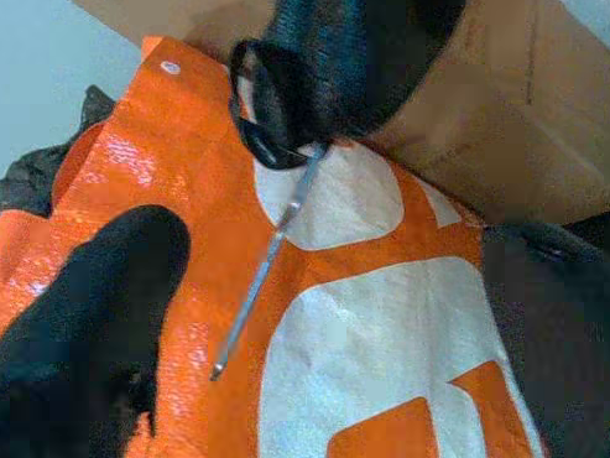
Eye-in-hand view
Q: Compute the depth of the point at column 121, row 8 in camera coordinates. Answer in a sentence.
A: In this image, the depth of the point at column 121, row 8 is roughly 351 mm.
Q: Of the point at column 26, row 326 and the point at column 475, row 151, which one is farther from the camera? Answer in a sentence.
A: Comparing the point at column 475, row 151 with the point at column 26, row 326, the object at greater depth is the point at column 475, row 151.
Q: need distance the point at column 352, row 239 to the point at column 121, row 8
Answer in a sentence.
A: Between the point at column 352, row 239 and the point at column 121, row 8, the distance is 237 mm.
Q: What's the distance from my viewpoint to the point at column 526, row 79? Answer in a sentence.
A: Relative to the camera, the point at column 526, row 79 sits at a depth of 354 mm.
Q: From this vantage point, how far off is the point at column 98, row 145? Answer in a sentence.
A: Relative to the camera, the point at column 98, row 145 sits at a depth of 236 mm.
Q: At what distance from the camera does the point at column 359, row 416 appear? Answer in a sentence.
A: The camera sees the point at column 359, row 416 at a depth of 243 mm.
